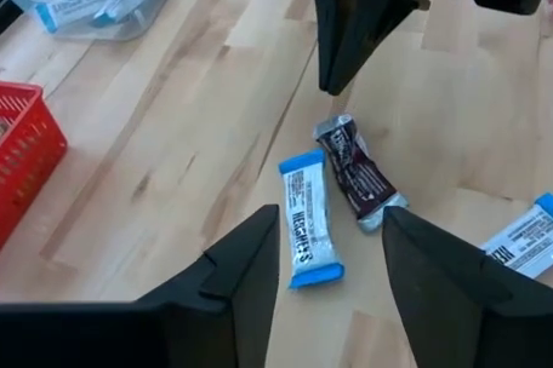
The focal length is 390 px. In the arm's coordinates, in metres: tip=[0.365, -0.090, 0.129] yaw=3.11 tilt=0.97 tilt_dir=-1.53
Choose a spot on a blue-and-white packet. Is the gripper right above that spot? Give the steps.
Blue-and-white packet: pixel (308, 219)
Where the gripper would land: (341, 326)
Gap right in the picture ≈ -0.016 m
Gap up in the picture ≈ 0.059 m
Picture right, in the arm's axes = (cos(yaw), sin(yaw)) = (cos(3.11), sin(3.11)) = (-1.000, 0.032)
Picture up, in the arm's axes = (-sin(yaw), cos(yaw)) = (-0.032, -1.000)
Move = gap right * picture right + gap up * picture up = -0.016 * (-1.000, 0.032) + 0.059 * (-0.032, -1.000) = (0.014, -0.060) m
Goal = tip + move = (0.365, -0.090) + (0.014, -0.060) = (0.379, -0.150) m
Distance to move = sqrt(0.014^2 + (-0.060)^2) = 0.062 m
Lined up (within 0.02 m)? 0.062 >= 0.02, so no
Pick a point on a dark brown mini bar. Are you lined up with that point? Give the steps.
Dark brown mini bar: pixel (358, 172)
Where the gripper would land: (341, 326)
Gap right in the picture ≈ 0.017 m
Gap up in the picture ≈ 0.091 m
Picture right, in the arm's axes = (cos(yaw), sin(yaw)) = (cos(3.11), sin(3.11)) = (-1.000, 0.032)
Picture up, in the arm's axes = (-sin(yaw), cos(yaw)) = (-0.032, -1.000)
Move = gap right * picture right + gap up * picture up = 0.017 * (-1.000, 0.032) + 0.091 * (-0.032, -1.000) = (-0.020, -0.090) m
Goal = tip + move = (0.365, -0.090) + (-0.020, -0.090) = (0.345, -0.180) m
Distance to move = sqrt((-0.020)^2 + (-0.090)^2) = 0.092 m
Lined up (within 0.02 m)? 0.092 >= 0.02, so no
